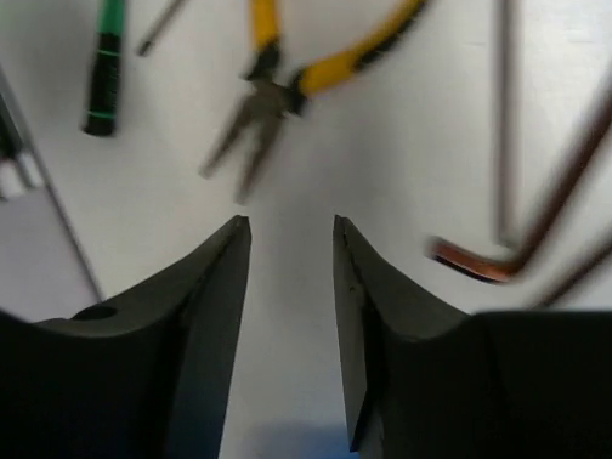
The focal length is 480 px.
Is the hex key at (487, 270) left or right of the robot hand? Right
State whether the black-handled screwdriver at (107, 67) appears left or right of the gripper. Left
How much more must the gripper move forward for its fingers to be level with the hex key at (487, 270) (mm)? Spell it out. Thirty millimetres
What's the along-axis gap between the gripper tips and the black-handled screwdriver at (107, 67) (mm)? Spell it out. One hundred thirty-one millimetres
